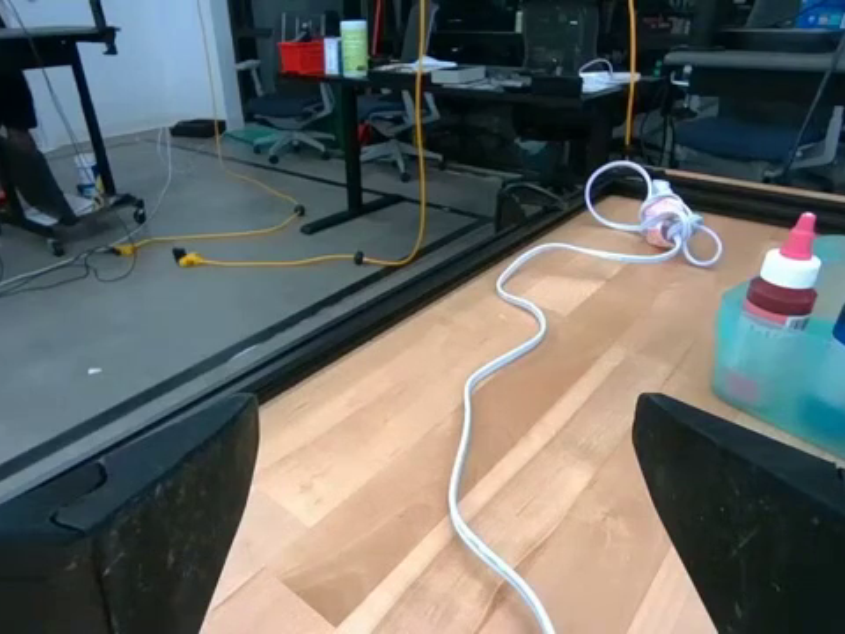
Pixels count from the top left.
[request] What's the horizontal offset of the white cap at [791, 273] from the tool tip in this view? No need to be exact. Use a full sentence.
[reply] To line the gripper up with the white cap at [791, 273], it needs to move 0.21 m right.
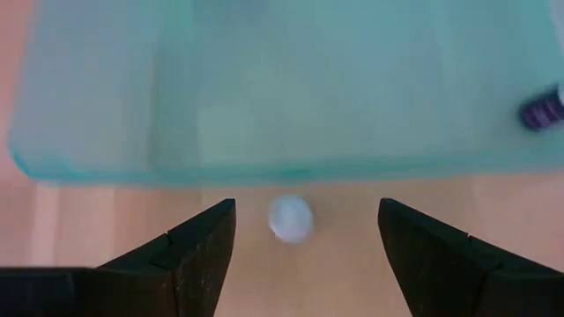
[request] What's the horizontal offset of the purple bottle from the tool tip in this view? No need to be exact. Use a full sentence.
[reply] To line the gripper up with the purple bottle, it needs to move 0.12 m right.
